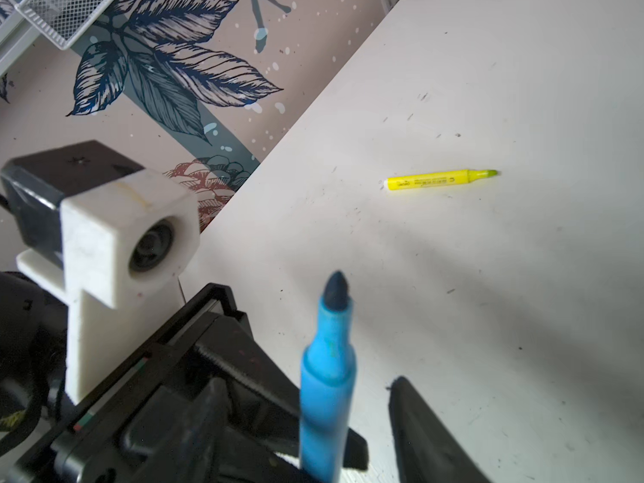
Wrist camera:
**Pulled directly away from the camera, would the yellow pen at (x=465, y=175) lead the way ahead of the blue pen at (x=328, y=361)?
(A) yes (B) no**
(A)

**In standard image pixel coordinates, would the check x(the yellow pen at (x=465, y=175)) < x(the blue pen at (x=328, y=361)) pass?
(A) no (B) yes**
(A)

